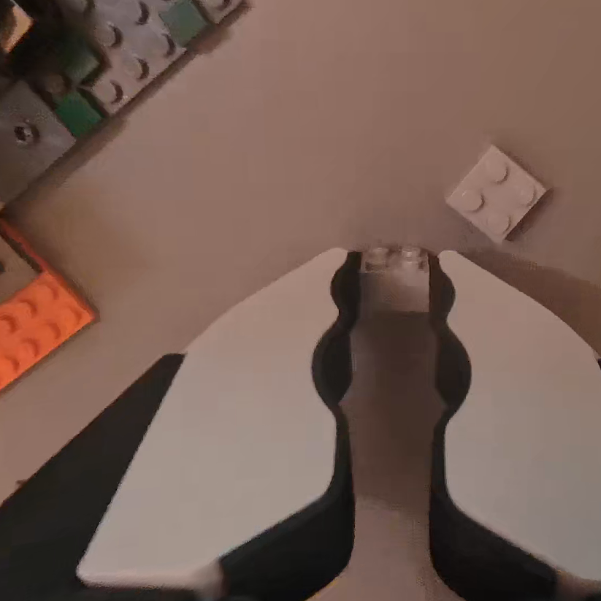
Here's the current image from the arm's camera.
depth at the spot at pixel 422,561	18.0 cm.
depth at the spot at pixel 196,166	14.6 cm.
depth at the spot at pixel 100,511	7.4 cm.
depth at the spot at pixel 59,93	14.1 cm.
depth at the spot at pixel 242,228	15.0 cm.
